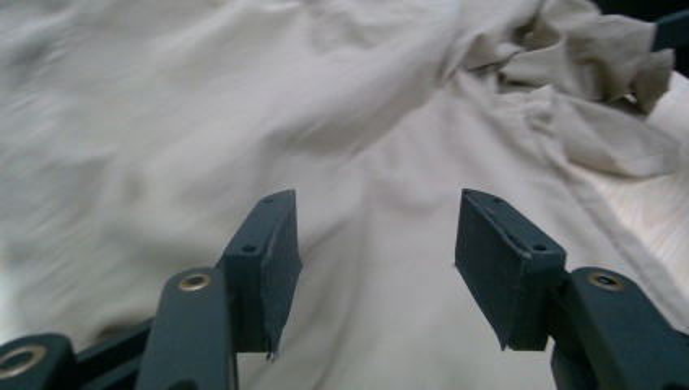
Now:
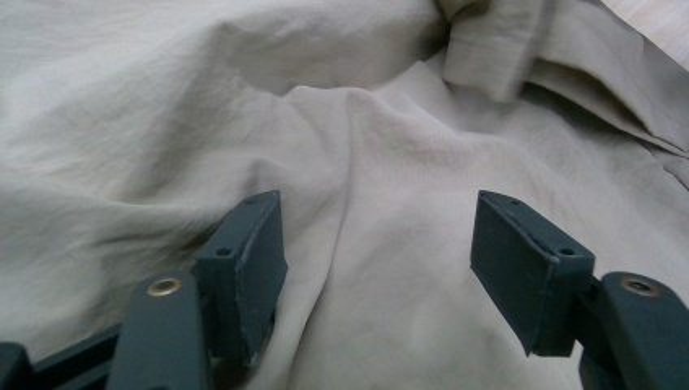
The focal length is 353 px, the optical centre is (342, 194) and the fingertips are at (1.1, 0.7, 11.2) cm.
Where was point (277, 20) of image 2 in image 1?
[309, 122]
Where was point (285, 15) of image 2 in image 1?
[315, 118]
